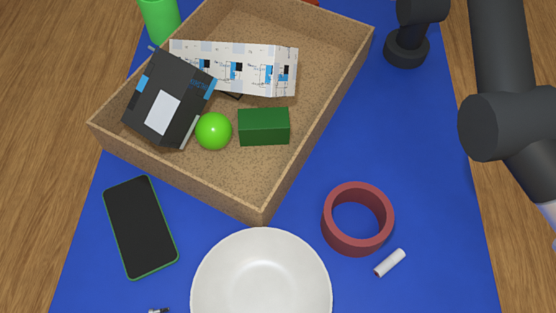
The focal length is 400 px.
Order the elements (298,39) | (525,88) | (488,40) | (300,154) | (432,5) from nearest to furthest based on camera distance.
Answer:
(525,88), (488,40), (300,154), (432,5), (298,39)

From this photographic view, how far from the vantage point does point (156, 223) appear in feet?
1.910

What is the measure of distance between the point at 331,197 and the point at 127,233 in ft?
0.969

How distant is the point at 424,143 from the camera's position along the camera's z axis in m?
0.668

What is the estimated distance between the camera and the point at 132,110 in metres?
0.586

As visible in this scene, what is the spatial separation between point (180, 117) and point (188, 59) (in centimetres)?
11.7

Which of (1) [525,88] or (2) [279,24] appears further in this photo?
(2) [279,24]

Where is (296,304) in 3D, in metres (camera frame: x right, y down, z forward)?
(0.025, 0.196, 0.530)

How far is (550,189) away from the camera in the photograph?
33.9 centimetres

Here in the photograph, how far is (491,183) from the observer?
4.293ft

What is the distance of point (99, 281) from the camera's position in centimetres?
54.7

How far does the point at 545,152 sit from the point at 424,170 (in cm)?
30.6

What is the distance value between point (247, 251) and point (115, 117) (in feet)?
0.995

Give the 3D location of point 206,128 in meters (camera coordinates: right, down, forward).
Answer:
(-0.108, -0.043, 0.608)

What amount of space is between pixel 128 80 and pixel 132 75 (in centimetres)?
1.1

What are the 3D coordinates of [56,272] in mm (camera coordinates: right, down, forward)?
(-635, 331, 1148)

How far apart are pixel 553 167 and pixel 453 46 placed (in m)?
1.456

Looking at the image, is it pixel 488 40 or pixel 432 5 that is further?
pixel 432 5

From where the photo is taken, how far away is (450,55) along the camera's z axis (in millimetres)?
1603

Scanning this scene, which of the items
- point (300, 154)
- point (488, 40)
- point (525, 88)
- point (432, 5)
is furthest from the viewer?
point (432, 5)

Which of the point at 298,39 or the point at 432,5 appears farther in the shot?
the point at 298,39

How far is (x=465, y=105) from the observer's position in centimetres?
37.0

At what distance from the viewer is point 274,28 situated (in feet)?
2.634
